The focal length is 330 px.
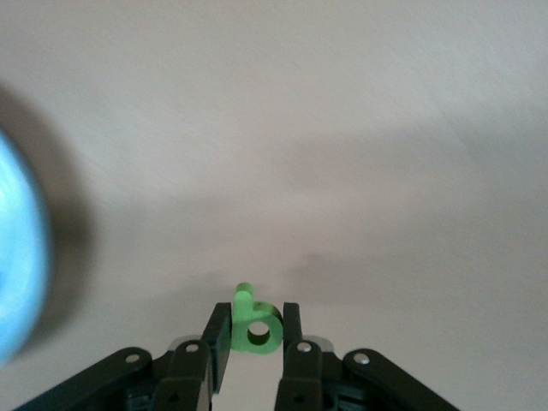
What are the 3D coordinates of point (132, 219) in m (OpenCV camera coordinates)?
(-0.088, 0.006, 0.202)

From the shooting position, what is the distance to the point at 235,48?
7.19 inches

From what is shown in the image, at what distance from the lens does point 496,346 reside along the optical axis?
8.09 inches

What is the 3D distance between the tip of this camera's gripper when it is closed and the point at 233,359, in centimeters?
6.5

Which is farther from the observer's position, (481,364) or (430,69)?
(481,364)

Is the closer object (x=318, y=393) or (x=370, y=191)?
(x=318, y=393)

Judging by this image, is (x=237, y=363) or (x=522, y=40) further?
(x=237, y=363)

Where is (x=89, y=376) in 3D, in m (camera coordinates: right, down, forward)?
(-0.057, 0.051, 0.100)

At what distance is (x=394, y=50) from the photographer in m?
0.179

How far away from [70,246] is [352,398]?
0.188 m

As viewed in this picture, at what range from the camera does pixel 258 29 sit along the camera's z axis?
18.0 cm

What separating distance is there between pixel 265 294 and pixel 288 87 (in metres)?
0.124

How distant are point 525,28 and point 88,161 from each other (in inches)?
9.97

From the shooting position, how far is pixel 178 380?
0.093m

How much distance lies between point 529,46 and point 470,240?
0.108m

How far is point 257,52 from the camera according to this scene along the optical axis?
7.18 inches

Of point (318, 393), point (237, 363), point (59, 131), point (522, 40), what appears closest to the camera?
point (318, 393)

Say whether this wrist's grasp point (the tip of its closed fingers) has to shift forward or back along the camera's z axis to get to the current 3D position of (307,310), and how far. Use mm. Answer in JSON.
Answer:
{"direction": "forward", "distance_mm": 43}

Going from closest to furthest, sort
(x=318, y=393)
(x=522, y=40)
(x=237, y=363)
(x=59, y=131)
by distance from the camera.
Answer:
(x=318, y=393), (x=522, y=40), (x=59, y=131), (x=237, y=363)

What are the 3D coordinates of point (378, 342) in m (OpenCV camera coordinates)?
(0.065, 0.085, 0.209)

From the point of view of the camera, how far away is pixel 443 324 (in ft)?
0.672

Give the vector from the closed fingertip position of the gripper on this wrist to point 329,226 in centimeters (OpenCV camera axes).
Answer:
(4.2, -5.2, 3.3)

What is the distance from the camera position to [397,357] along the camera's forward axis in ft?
0.689

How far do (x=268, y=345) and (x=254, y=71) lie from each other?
0.143m

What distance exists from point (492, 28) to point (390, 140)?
77mm

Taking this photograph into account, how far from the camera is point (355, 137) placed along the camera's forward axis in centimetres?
18.8

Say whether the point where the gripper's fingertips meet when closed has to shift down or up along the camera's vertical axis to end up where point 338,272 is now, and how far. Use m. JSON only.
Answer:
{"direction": "up", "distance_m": 0.024}
